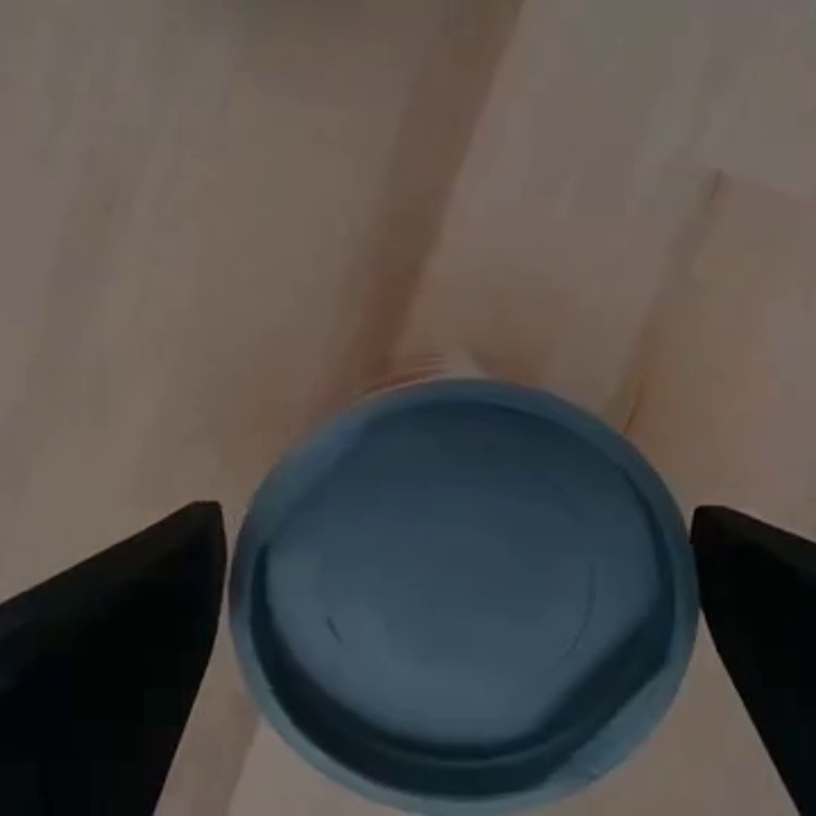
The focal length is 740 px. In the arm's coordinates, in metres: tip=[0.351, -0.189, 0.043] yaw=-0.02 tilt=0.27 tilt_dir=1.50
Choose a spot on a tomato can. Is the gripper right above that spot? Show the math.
Tomato can: pixel (456, 595)
Spot straight below the gripper: (471, 542)
Gap right in the picture ≈ -0.002 m
Gap up in the picture ≈ -0.007 m
Picture right, in the arm's axes = (cos(yaw), sin(yaw)) = (cos(-0.02), sin(-0.02)) = (1.000, -0.020)
Picture up, in the arm's axes = (-sin(yaw), cos(yaw)) = (0.020, 1.000)
Move = gap right × picture right + gap up × picture up = -0.002 × (1.000, -0.020) + (-0.007) × (0.020, 1.000) = (-0.002, -0.007) m
Target = tip + move = (0.351, -0.189) + (-0.002, -0.007) = (0.349, -0.196) m
Distance to move = √((-0.002)² + (-0.007)²) = 0.007 m
Lined up (within 0.02 m)? 0.007 < 0.02, so yes
